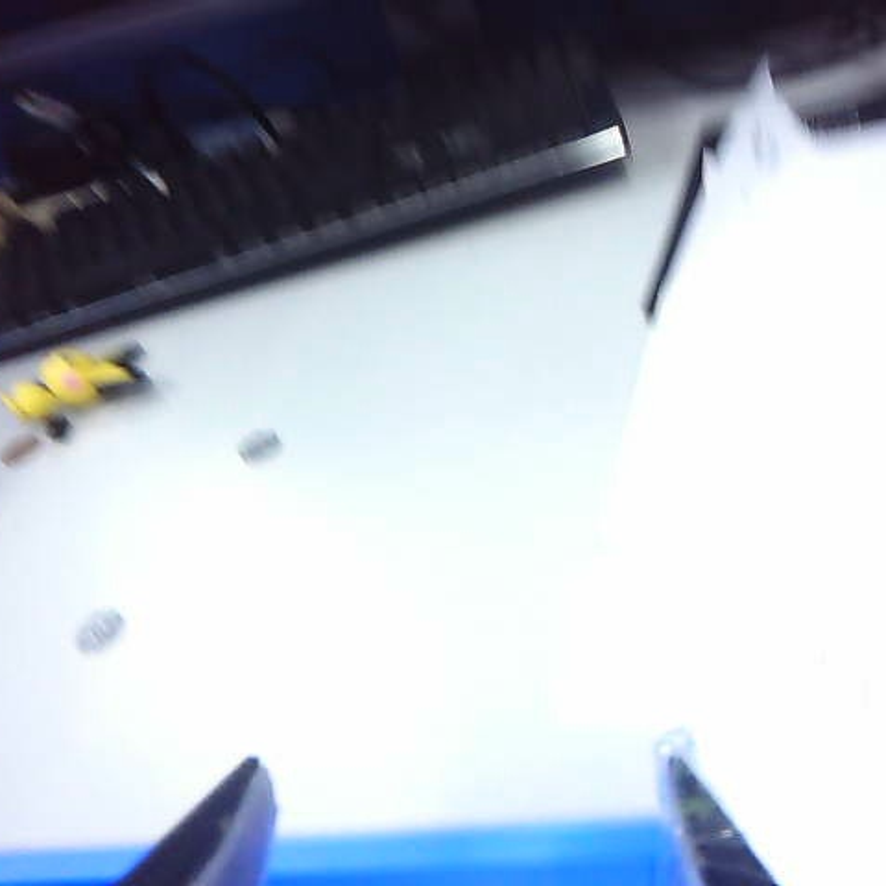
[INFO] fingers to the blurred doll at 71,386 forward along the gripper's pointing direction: 12.7 inches
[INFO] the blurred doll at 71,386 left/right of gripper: left
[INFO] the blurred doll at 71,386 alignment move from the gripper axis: 9.6 inches left, then 4.9 inches down
